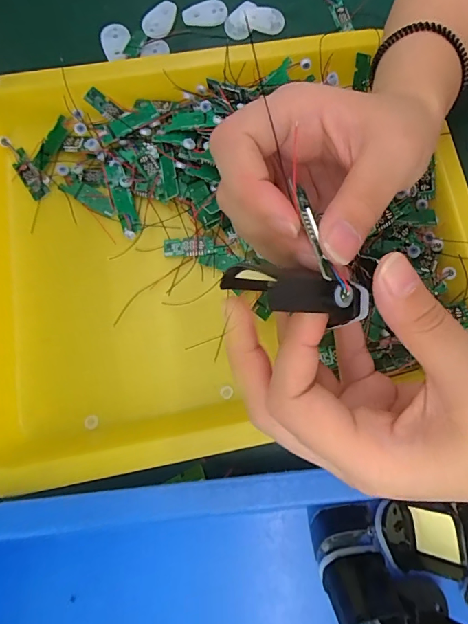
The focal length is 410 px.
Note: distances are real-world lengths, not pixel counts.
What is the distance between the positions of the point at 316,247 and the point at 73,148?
23.0 cm

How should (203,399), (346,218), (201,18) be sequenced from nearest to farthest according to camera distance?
(346,218)
(203,399)
(201,18)

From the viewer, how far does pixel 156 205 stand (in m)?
0.289

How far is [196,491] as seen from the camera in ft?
0.765

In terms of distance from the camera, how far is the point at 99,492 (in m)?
0.239

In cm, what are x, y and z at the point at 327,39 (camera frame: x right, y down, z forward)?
(6.7, -19.7, 26.8)

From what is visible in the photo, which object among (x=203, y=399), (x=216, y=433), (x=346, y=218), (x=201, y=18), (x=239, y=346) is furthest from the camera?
(x=201, y=18)

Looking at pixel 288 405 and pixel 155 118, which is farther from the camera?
pixel 155 118

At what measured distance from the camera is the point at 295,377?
0.449ft

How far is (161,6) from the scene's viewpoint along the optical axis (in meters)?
0.312

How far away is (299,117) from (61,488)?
228 millimetres

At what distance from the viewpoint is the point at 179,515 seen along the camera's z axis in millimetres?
234

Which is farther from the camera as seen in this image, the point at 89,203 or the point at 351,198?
the point at 89,203

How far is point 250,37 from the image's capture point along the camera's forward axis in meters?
0.310

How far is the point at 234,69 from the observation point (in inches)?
10.89

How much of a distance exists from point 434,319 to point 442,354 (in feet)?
0.037

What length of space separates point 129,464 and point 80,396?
0.063 metres

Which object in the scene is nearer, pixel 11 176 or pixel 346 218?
pixel 346 218

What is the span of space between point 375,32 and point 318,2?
77mm

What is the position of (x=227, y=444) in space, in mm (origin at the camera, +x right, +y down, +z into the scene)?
(-2, 72, 243)

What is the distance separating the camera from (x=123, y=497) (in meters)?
0.238

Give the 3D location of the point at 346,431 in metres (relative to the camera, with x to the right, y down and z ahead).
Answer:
(0.037, 0.037, 0.135)
